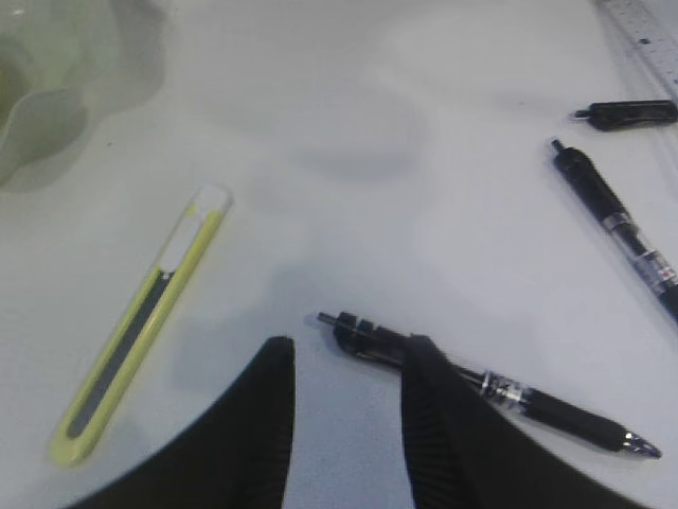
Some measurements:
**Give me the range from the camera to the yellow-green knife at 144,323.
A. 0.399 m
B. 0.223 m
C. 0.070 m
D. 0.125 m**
B. 0.223 m

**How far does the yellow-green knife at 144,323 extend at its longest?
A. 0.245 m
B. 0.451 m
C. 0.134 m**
C. 0.134 m

